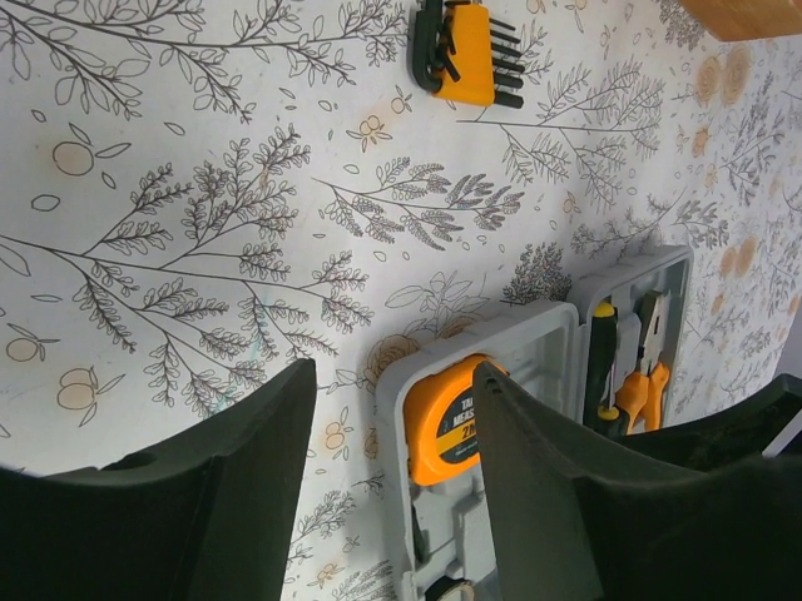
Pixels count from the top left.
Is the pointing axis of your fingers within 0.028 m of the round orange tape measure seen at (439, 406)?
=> No.
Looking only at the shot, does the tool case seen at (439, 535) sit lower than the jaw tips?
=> Yes.
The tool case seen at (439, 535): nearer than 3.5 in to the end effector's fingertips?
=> No.
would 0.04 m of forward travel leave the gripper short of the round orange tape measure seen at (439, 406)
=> No.
